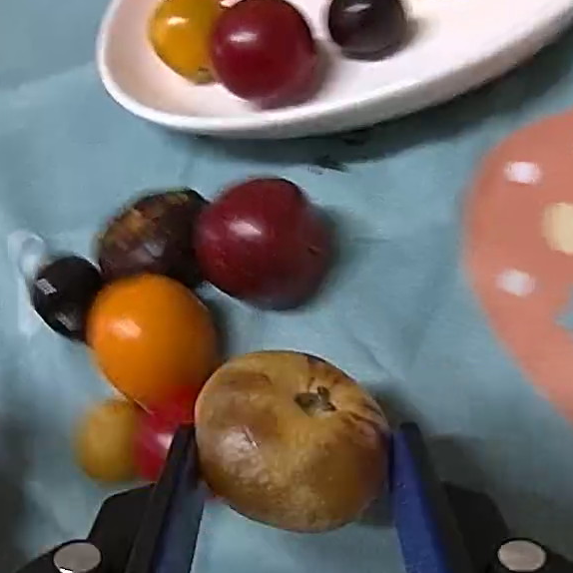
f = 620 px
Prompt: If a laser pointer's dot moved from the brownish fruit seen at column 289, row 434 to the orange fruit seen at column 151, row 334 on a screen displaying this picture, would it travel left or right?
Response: left

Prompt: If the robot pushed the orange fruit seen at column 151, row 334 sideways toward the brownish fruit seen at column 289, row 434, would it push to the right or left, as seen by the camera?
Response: right

